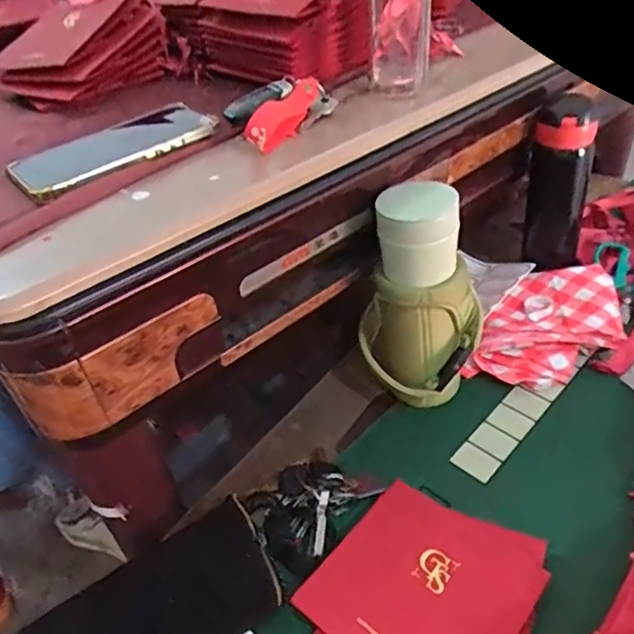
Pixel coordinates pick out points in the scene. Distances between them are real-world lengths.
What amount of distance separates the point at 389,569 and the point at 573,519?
0.169 metres

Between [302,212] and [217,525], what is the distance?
26.9cm

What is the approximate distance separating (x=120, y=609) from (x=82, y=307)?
0.254 meters

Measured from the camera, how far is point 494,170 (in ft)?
1.993

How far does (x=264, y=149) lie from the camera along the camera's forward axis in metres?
0.444

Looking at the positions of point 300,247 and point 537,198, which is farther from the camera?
point 537,198

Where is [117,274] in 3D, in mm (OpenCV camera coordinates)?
(-129, -27, 358)

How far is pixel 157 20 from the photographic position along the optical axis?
1.920ft

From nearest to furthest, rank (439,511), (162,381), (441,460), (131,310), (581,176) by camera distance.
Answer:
(131,310) → (162,381) → (439,511) → (441,460) → (581,176)

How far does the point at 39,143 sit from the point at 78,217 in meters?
0.200

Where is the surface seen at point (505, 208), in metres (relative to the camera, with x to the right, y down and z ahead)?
(0.241, -0.139, 0.710)

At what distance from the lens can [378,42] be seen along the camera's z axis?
0.495m

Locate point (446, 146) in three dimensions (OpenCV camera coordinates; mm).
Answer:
(122, -160, 522)

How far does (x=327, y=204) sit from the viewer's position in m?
0.454

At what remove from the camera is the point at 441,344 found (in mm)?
521

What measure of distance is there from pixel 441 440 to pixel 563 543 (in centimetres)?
13.2

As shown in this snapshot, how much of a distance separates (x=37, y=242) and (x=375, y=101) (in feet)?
1.076

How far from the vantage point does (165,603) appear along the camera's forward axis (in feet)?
1.430

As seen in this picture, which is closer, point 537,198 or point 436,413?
point 436,413

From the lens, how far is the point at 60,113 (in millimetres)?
555

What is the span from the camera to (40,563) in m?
1.034

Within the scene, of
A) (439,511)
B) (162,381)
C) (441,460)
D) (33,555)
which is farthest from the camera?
(33,555)

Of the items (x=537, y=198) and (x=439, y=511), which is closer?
(x=439, y=511)
